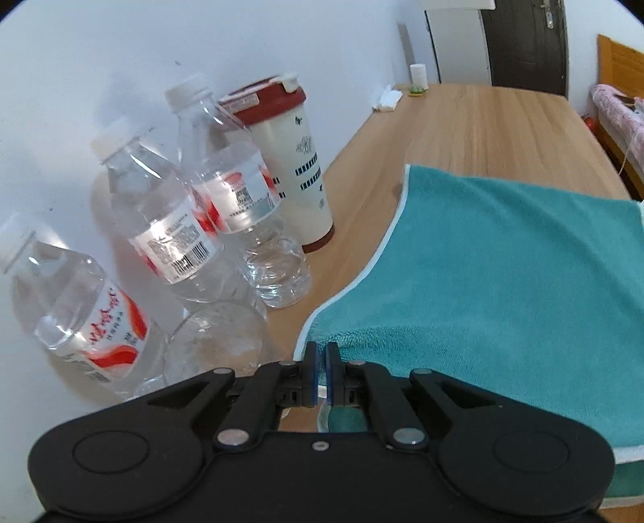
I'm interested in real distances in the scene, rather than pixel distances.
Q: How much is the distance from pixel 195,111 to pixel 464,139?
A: 44.1 cm.
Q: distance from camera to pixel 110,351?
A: 15.5 cm.
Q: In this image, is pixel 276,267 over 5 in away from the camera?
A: Yes.
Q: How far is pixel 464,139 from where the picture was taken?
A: 45.2 cm.
